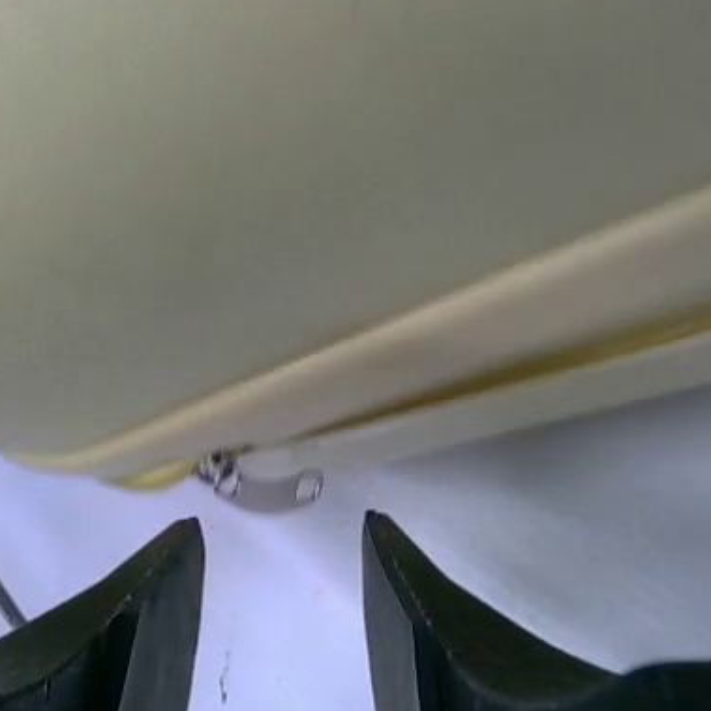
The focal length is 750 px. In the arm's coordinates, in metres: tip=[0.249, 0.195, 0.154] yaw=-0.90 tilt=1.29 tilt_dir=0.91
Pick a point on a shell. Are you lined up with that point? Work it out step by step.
Shell: pixel (267, 186)
Spot straight below the gripper: (549, 590)
Error right in the image ≈ 0.047 m, after correcting for the viewing angle (in raw pixels, the point is left of the landing spot)
Error up in the image ≈ 0.027 m
Image right, in the arm's axes = (cos(yaw), sin(yaw)) = (cos(-0.90), sin(-0.90)) = (0.622, -0.783)
Image up, in the arm's axes = (-sin(yaw), cos(yaw)) = (0.783, 0.622)
Move = error right * image right + error up * image up = 0.047 * (0.622, -0.783) + 0.027 * (0.783, 0.622) = (0.050, -0.020) m
Goal = tip + move = (0.249, 0.195) + (0.050, -0.020) = (0.299, 0.175) m
Distance to move = sqrt(0.050^2 + (-0.020)^2) = 0.054 m
Lined up (within 0.02 m)? 0.054 >= 0.02, so no
